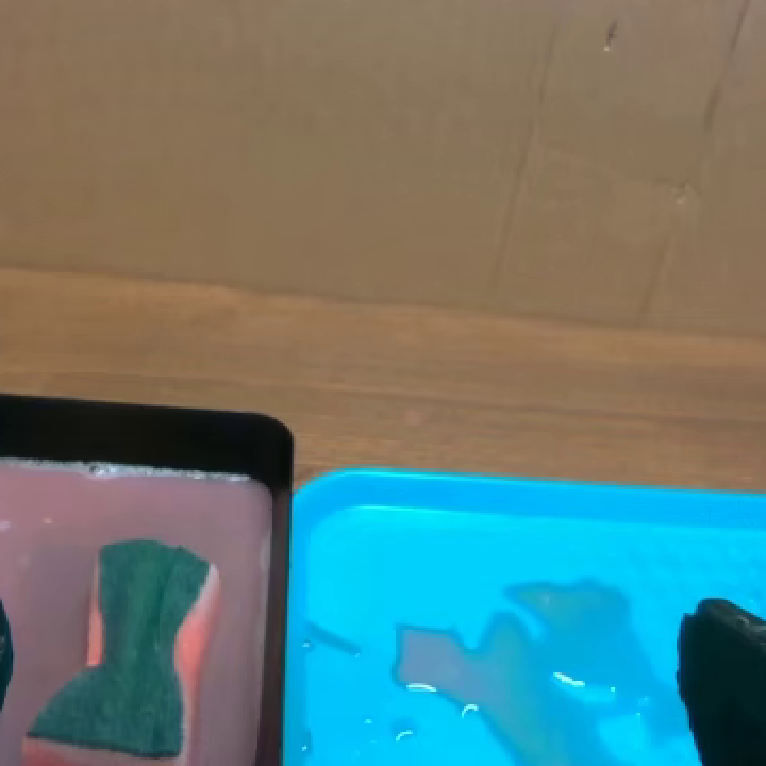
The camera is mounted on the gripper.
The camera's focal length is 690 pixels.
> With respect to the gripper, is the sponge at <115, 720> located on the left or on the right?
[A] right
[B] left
B
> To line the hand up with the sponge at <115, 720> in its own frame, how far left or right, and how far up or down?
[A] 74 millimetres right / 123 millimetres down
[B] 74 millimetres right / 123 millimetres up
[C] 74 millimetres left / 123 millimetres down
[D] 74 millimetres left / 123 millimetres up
C
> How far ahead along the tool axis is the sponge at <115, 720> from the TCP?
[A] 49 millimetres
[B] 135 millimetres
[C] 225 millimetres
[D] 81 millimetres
D
